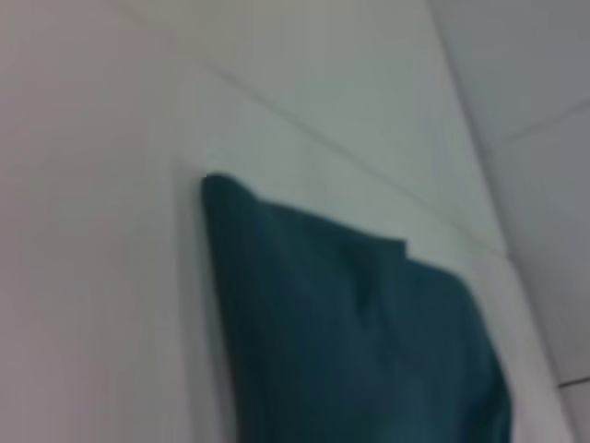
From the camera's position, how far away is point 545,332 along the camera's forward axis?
0.781m

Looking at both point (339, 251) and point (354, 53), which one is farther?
point (354, 53)

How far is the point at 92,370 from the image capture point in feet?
0.724

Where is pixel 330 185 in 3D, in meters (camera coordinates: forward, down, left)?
(0.447, -0.032, -0.033)

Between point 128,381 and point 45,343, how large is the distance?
39 millimetres

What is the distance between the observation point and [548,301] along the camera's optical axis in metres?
0.788

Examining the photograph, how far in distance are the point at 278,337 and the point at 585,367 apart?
24.34 inches

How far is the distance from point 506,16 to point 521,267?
41.0 cm

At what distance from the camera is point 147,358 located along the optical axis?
0.243m

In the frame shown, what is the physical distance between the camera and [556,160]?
822mm

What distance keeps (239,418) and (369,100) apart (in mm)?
407

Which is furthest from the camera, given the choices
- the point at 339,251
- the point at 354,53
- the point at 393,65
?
the point at 393,65

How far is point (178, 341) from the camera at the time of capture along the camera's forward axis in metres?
0.261

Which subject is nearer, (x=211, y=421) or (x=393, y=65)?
(x=211, y=421)

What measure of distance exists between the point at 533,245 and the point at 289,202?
1.834 feet

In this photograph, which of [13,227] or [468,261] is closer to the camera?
[13,227]

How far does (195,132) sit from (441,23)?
79.7 centimetres

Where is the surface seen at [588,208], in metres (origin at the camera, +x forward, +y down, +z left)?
(0.780, -0.023, -0.411)

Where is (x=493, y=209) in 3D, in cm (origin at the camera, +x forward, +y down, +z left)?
(85.3, -2.3, -30.9)

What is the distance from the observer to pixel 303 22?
20.81 inches

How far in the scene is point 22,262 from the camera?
0.704 ft

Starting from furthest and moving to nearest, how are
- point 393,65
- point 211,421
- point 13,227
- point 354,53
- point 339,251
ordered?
point 393,65 > point 354,53 > point 339,251 > point 211,421 > point 13,227

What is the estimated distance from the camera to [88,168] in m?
0.258
